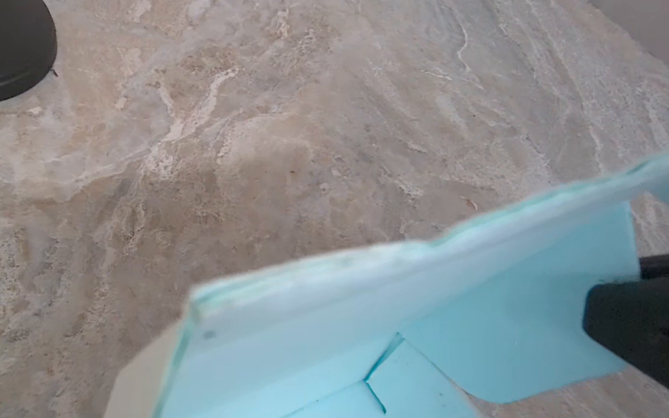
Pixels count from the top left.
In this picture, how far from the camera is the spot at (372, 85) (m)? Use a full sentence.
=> Looking through the camera, the spot at (372, 85) is about 0.418 m away.
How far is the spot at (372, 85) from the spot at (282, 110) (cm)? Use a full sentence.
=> The spot at (372, 85) and the spot at (282, 110) are 8.9 cm apart.
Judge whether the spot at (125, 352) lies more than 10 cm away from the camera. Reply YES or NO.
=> YES
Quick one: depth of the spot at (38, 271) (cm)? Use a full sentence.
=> The spot at (38, 271) sits 21.2 cm from the camera.
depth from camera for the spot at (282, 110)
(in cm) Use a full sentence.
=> The range from the camera to the spot at (282, 110) is 35.9 cm.
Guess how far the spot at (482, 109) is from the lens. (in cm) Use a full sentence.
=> The distance between the lens and the spot at (482, 109) is 45.8 cm.
